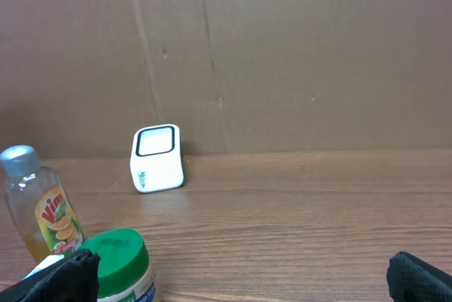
Input: To increase the gap between the jar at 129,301 and the bottle at 45,219 by moving only the jar, do I sweep it right or left in the image?
Output: right
Input: To guard the jar against a sideways collision with the bottle at 45,219, on which side of the jar should a bumper go, right or left?
Output: left
